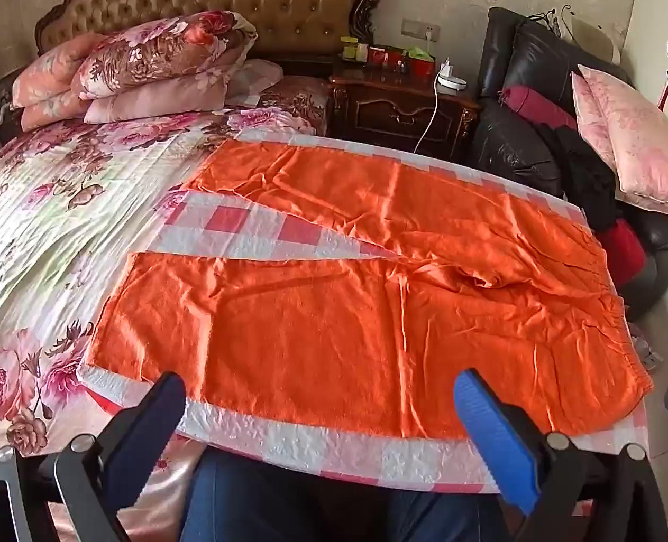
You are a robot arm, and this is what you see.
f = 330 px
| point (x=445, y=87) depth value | 1073 mm |
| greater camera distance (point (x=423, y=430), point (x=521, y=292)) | point (x=521, y=292) |
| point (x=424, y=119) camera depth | 1074 mm |
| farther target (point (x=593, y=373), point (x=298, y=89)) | point (x=298, y=89) |
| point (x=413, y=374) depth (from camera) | 321 mm |
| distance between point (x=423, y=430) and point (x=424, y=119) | 1091 mm |
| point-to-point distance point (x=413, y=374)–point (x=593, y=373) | 270 mm |
